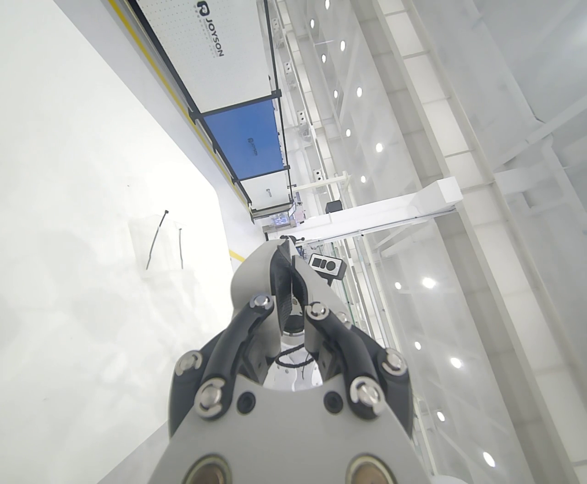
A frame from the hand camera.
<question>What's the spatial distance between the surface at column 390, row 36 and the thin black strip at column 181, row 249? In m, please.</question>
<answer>5.06 m</answer>
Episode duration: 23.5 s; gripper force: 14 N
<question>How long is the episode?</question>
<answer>The episode lasts 23.5 s.</answer>
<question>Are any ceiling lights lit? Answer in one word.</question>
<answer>Yes</answer>
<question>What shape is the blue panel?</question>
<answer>Four-sided, roughly rectangular</answer>
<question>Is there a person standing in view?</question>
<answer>No, there is no person in view.</answer>
